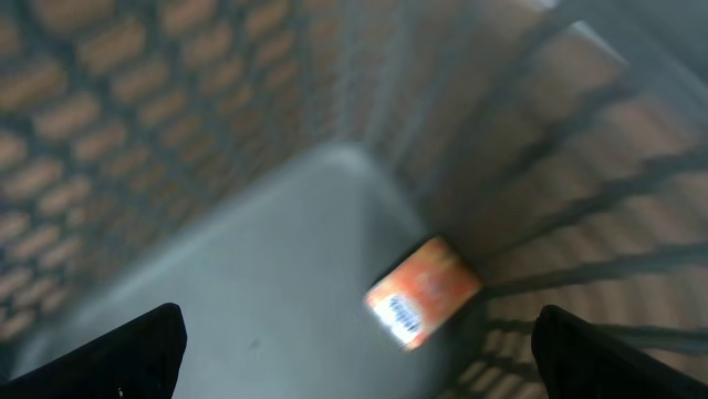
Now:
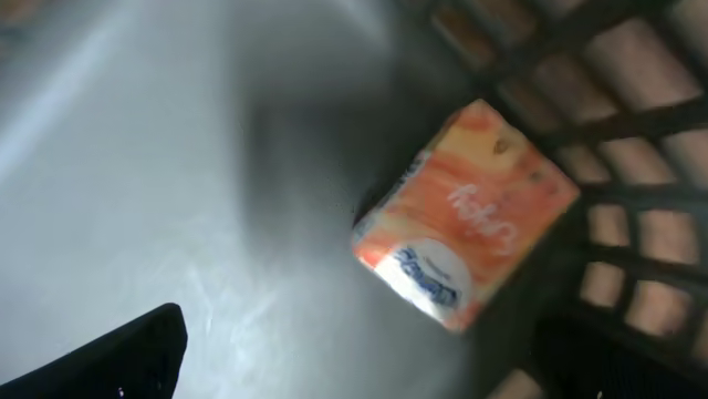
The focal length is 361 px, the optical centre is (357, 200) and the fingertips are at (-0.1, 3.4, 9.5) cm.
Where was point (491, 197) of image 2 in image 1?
[436, 280]
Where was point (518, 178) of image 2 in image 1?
[451, 273]
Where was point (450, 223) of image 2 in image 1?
[415, 290]
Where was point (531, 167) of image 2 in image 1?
[457, 270]
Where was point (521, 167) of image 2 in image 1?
[452, 269]
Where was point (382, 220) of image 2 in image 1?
[381, 285]
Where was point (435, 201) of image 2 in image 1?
[408, 279]
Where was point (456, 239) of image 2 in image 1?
[417, 298]
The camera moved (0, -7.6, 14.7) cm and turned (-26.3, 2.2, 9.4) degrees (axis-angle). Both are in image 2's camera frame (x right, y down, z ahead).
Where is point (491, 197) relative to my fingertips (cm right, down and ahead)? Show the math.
Same point in image 1: (436, 280)
Lens distortion: small
Corrected for the turn = (436, 280) rotated by (26.3, -2.2, -9.4) degrees = (421, 99)
Disparity in y = 99 - 197 = -98 px
Pixels from centre = 99 - 200 = -101 px
Depth = (focal length * move down - pixels from centre * move ahead) / disparity = (361 * (-7.6) - (-101) * 14.7) / (-98) = (-2743.6 - (-1484.7)) / (-98) = -1258.9 / (-98) = 12.8 cm
Right of the camera = (x - centre x) * depth / focal length = (491 - 357) * 12.8 / 361 = 4.8 cm
Down from the camera = (y - centre y) * depth / focal length = (197 - 200) * 12.8 / 361 = -0.1 cm
Offset = (right, down, depth) - fingertips = (4.8, -0.1, 12.8) - (-0.1, 3.4, 9.5) = (4.9, -3.5, 3.3) cm
If I closed now, would that point be between the fingertips? no
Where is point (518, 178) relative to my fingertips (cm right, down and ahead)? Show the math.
Same point in image 1: (451, 273)
Lens distortion: small
Corrected for the turn = (451, 273) rotated by (26.3, -2.2, -9.4) degrees = (435, 89)
Disparity in y = 89 - 178 = -89 px
Pixels from centre = 89 - 200 = -111 px
Depth = (focal length * move down - pixels from centre * move ahead) / disparity = (361 * (-7.6) - (-111) * 14.7) / (-89) = (-2743.6 - (-1631.7)) / (-89) = -1111.9 / (-89) = 12.5 cm
Right of the camera = (x - centre x) * depth / focal length = (518 - 357) * 12.5 / 361 = 5.6 cm
Down from the camera = (y - centre y) * depth / focal length = (178 - 200) * 12.5 / 361 = -0.8 cm
Offset = (right, down, depth) - fingertips = (5.6, -0.8, 12.5) - (-0.1, 3.4, 9.5) = (5.7, -4.2, 3.0) cm
If I closed now, would that point be between the fingertips? no
